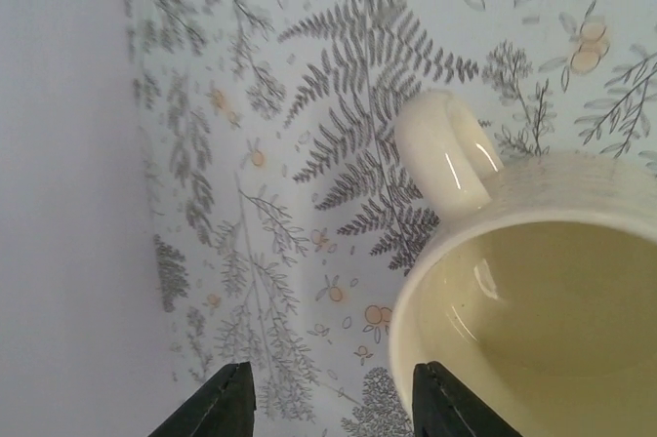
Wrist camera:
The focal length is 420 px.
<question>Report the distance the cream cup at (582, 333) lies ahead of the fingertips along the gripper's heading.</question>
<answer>73 millimetres</answer>
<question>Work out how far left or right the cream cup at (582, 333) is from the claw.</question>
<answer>Right: 107 millimetres</answer>
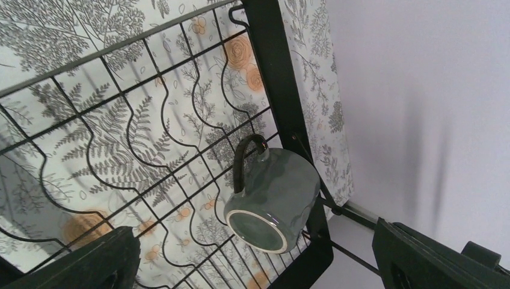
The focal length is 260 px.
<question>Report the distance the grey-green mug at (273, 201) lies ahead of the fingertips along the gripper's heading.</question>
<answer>134 millimetres</answer>
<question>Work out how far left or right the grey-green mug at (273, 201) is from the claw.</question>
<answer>Right: 12 millimetres</answer>
